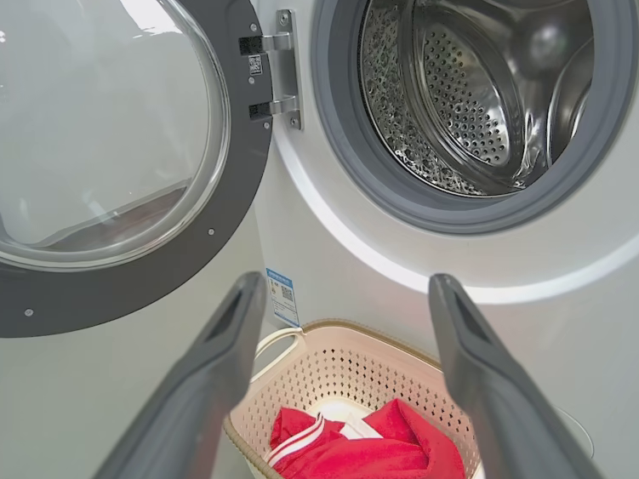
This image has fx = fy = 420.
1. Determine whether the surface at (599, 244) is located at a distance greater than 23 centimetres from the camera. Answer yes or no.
Yes
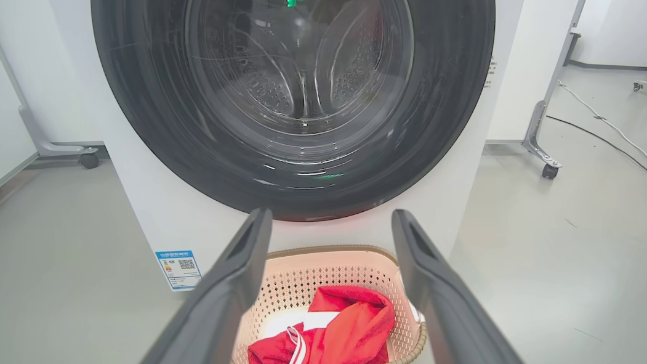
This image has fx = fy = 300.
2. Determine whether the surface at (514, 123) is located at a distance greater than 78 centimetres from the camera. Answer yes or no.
Yes
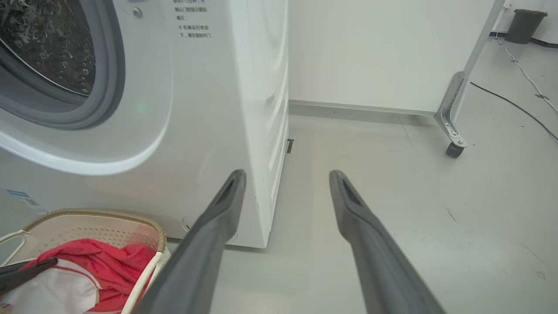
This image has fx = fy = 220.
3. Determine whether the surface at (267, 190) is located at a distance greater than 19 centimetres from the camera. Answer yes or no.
Yes
